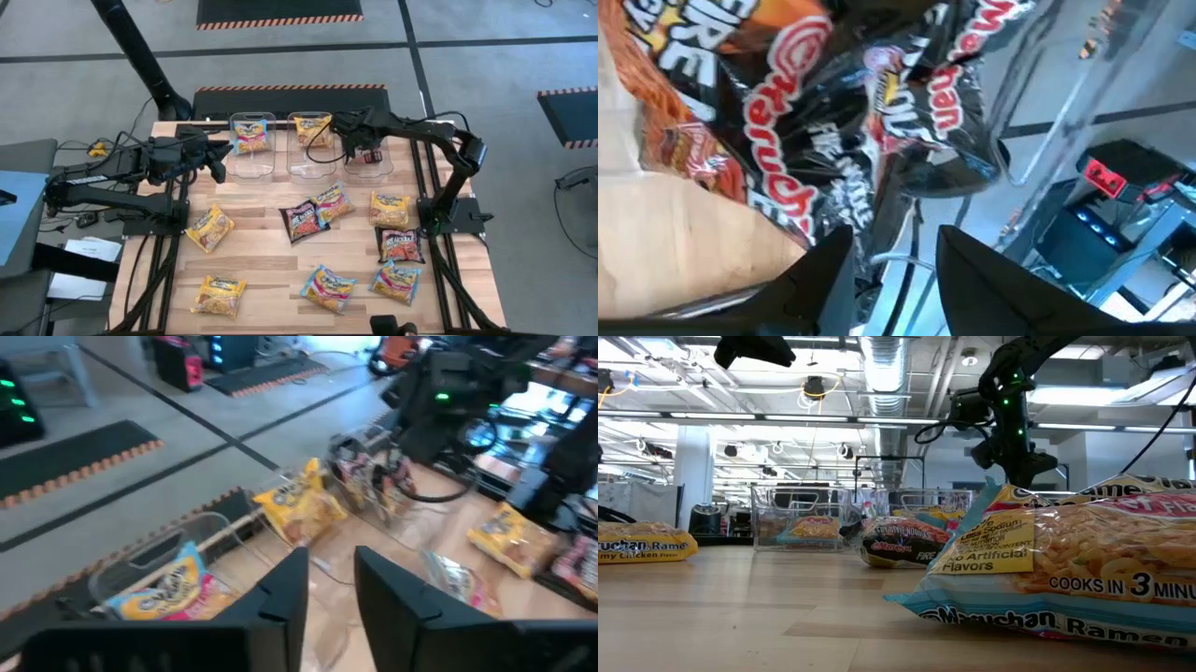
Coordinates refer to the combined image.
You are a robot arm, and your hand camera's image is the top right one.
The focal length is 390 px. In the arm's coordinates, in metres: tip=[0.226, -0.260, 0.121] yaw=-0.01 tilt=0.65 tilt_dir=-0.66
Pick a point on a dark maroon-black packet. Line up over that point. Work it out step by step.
Dark maroon-black packet: pixel (819, 101)
Going straight down, the gripper lands at: (843, 178)
Error right in the image ≈ -0.002 m
Error up in the image ≈ 0.025 m
Image right, in the arm's axes = (cos(yaw), sin(yaw)) = (cos(-0.01), sin(-0.01)) = (1.000, -0.010)
Image up, in the arm's axes = (-sin(yaw), cos(yaw)) = (0.010, 1.000)
Move = error right × image right + error up × image up = -0.002 × (1.000, -0.010) + 0.025 × (0.010, 1.000) = (-0.002, 0.025) m
Target = tip + move = (0.226, -0.260) + (-0.002, 0.025) = (0.224, -0.235) m
Length of the move = √((-0.002)² + 0.025²) = 0.025 m
Lined up before moving (within 0.02 m)? 0.025 ≥ 0.02, so no
